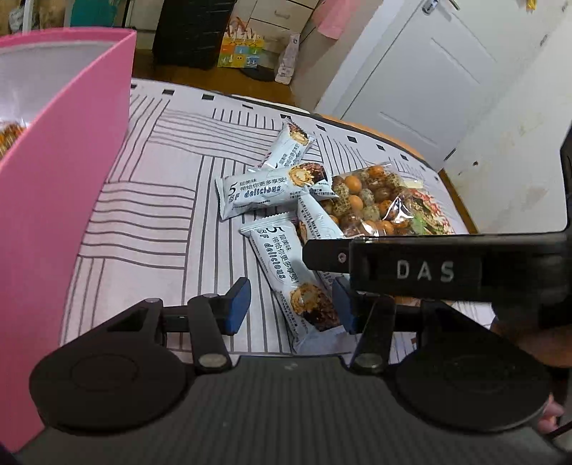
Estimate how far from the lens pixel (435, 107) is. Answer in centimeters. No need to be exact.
About 119 cm from the camera.
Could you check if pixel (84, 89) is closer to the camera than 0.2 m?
yes
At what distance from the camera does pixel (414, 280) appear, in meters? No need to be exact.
That's 0.08 m.
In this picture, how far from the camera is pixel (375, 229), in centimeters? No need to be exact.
It's 22 cm away.
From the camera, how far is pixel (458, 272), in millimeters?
It's about 64 mm away.
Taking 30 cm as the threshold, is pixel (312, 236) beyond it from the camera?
no
